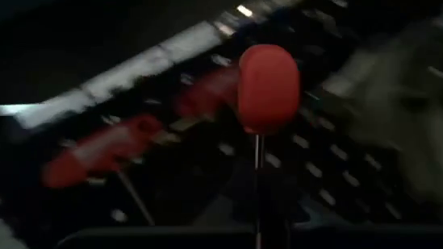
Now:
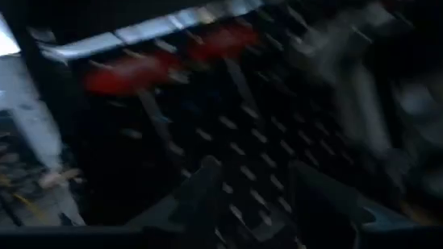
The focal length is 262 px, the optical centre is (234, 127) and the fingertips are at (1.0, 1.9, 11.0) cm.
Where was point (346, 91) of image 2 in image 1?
[417, 143]
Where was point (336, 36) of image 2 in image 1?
[388, 69]
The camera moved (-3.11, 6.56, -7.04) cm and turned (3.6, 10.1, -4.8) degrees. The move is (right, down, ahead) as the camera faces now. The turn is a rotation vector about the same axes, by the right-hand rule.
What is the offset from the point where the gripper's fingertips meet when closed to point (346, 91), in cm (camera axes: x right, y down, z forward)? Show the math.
Match in image 1: (417, 143)
Lens distortion: small
With the camera's turn undone = (417, 143) rotated by (-3.6, -10.1, 4.8) degrees = (354, 169)
Disparity in y = 169 - 91 = 78 px
Pixels from centre = 169 - 127 = 42 px
Depth = (focal length * move down - pixels from centre * move ahead) / disparity = (262 * 6.56 - 42 * (-7.04)) / 78 = (1718.72 - (-295.68)) / 78 = 2014.4 / 78 = 25.8 cm
Right of the camera = (x - centre x) * depth / focal length = (346 - 234) * 25.8 / 262 = 11.0 cm
Down from the camera = (y - centre y) * depth / focal length = (91 - 127) * 25.8 / 262 = -3.5 cm
From the fingertips = (right, down, depth) - fingertips = (11.0, -3.5, 25.8) - (1.0, 1.9, 11.0) = (10.0, -5.4, 14.8) cm
Between the fingers? no
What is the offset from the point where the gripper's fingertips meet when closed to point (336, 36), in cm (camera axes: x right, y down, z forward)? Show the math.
Match in image 1: (388, 69)
Lens distortion: small
With the camera's turn undone = (388, 69) rotated by (-3.6, -10.1, 4.8) degrees = (333, 100)
Disparity in y = 100 - 36 = 64 px
Pixels from centre = 100 - 127 = -27 px
Depth = (focal length * move down - pixels from centre * move ahead) / disparity = (262 * 6.56 - (-27) * (-7.04)) / 64 = (1718.72 - 190.08) / 64 = 1528.64 / 64 = 23.9 cm
Right of the camera = (x - centre x) * depth / focal length = (336 - 234) * 23.9 / 262 = 9.3 cm
Down from the camera = (y - centre y) * depth / focal length = (36 - 127) * 23.9 / 262 = -8.3 cm
From the fingertips = (right, down, depth) - fingertips = (9.3, -8.3, 23.9) - (1.0, 1.9, 11.0) = (8.3, -10.2, 12.9) cm
Between the fingers? no
